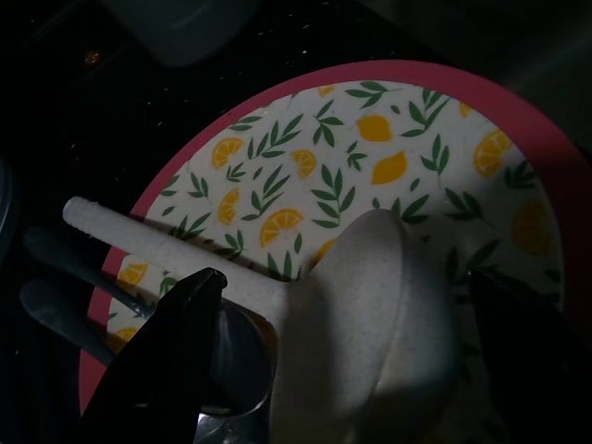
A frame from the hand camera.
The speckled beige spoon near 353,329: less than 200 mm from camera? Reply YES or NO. YES
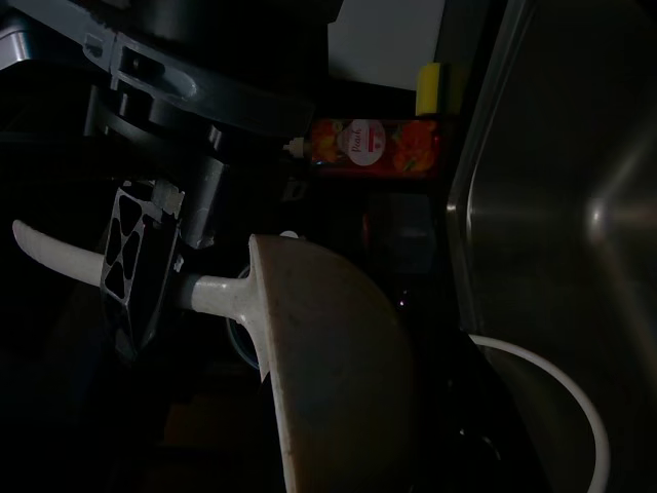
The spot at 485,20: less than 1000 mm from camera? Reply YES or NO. YES
